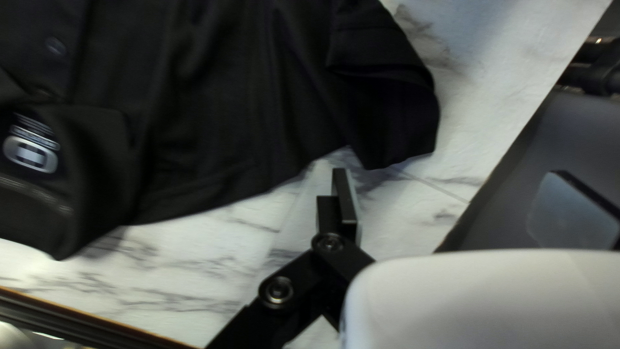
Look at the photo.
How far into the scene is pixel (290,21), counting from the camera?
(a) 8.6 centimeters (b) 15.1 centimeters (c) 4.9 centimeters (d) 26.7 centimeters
(d) 26.7 centimeters
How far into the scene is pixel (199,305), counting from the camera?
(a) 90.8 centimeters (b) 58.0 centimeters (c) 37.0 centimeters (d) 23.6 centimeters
(c) 37.0 centimeters
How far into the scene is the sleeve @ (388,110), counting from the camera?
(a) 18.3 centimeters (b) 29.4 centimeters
(b) 29.4 centimeters
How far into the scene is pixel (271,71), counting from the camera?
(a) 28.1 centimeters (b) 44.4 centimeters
(a) 28.1 centimeters
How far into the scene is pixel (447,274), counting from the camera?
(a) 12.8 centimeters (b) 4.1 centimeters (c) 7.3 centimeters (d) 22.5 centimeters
(c) 7.3 centimeters
